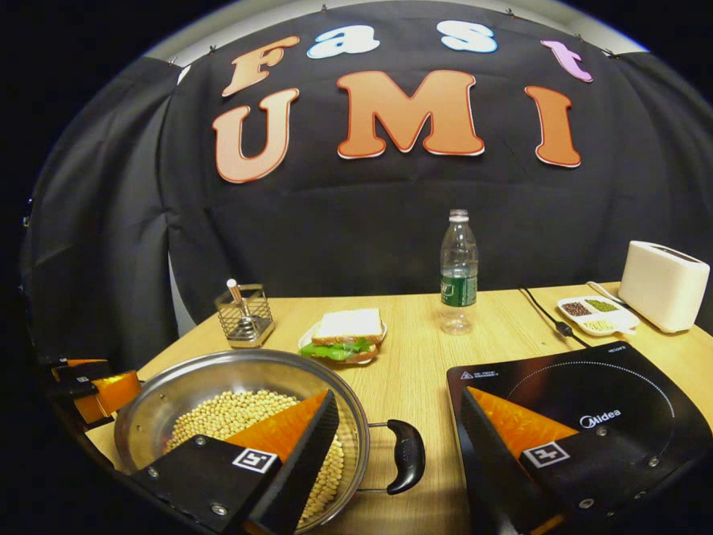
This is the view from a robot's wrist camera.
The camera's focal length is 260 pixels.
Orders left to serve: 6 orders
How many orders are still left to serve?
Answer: 6 orders
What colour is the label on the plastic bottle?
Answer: The label on the bottle is green.
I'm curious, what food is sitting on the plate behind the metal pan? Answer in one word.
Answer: Sandwich
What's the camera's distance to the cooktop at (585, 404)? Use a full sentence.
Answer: The cooktop at (585, 404) appears at a camera distance of 12.8 centimeters.
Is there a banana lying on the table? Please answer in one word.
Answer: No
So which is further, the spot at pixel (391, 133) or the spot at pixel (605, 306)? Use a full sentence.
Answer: Depth comparison of the spot at pixel (391, 133) and the spot at pixel (605, 306): the farther is the spot at pixel (391, 133).
